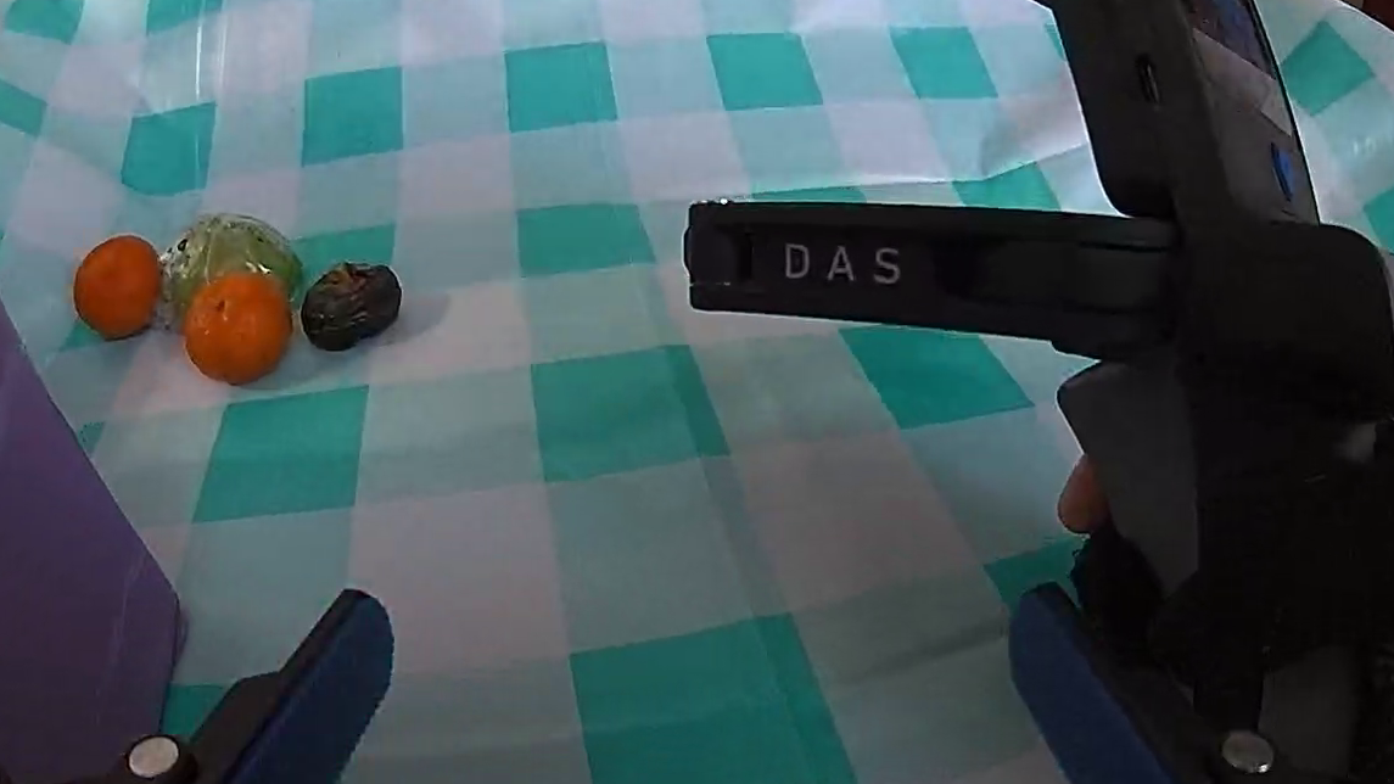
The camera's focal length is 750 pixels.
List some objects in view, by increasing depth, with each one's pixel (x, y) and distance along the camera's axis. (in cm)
orange fruit: [238, 325]; 22.5 cm
orange fruit: [116, 287]; 24.3 cm
dark dried fruit: [351, 303]; 25.2 cm
green plastic-wrapped item: [214, 246]; 25.4 cm

